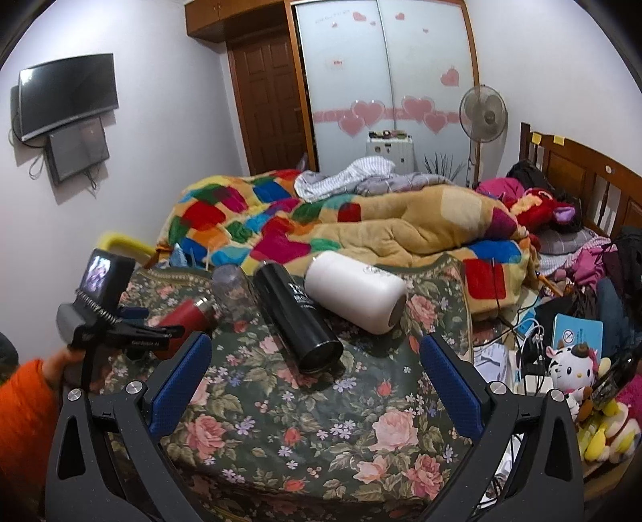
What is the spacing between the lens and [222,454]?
222 millimetres

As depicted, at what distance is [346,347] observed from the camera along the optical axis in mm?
333

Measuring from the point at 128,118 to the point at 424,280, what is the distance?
6.369 feet

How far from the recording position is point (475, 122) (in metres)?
1.200

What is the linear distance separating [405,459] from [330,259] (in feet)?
0.929

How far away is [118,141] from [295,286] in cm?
167.5

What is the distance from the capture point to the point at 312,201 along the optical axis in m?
0.955

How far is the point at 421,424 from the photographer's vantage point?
0.740 feet

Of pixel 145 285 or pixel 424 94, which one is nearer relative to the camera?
pixel 145 285

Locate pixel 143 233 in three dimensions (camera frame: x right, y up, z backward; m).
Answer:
(-1.184, 0.224, -1.431)

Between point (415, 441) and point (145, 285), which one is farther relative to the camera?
point (145, 285)

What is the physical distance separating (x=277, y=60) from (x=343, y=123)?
1.261 metres

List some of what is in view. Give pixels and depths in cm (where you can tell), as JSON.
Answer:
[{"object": "patchwork quilt", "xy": [257, 217], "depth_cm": 94.7}, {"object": "standing fan", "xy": [482, 113], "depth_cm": 113.6}, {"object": "wardrobe doors", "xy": [384, 72], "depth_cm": 153.3}, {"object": "white plush toy", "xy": [572, 367]}, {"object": "striped cloth", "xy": [345, 172], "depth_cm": 103.3}, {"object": "dark television", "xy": [66, 94]}]

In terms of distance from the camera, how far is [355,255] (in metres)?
0.670

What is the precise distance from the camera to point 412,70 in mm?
1467

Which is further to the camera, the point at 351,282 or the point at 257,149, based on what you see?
the point at 257,149

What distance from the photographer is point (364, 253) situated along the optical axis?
0.670 metres

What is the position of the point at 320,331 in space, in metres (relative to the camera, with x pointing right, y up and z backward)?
(0.009, -0.079, -0.288)
